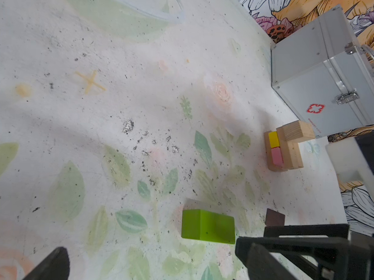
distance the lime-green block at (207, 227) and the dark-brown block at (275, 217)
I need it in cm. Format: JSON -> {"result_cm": 19.5}
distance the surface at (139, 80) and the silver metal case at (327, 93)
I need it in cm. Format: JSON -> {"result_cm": 49.0}
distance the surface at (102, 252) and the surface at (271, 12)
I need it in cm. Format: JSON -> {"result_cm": 71.9}
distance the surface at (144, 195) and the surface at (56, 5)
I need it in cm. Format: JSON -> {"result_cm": 21.2}
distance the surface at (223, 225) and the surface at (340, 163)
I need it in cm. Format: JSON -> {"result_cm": 12.8}
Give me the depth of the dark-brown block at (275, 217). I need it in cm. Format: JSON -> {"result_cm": 37.2}
